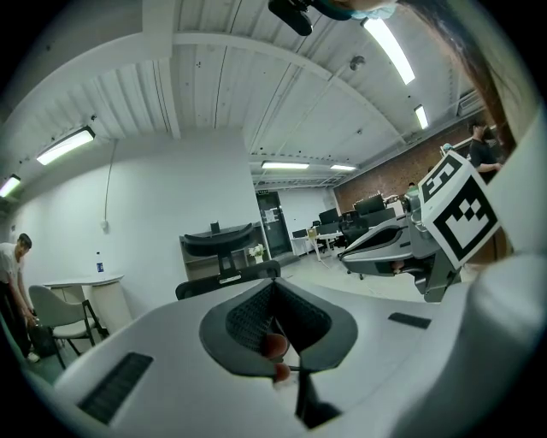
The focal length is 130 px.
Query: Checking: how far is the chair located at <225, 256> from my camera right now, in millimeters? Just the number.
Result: 493
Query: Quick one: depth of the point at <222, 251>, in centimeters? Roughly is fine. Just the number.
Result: 50
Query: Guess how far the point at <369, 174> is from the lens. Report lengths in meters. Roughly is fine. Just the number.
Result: 4.33
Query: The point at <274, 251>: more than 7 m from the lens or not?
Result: no
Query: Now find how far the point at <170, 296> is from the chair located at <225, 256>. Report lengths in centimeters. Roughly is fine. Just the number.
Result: 121
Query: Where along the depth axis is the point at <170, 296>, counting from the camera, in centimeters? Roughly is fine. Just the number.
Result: 100
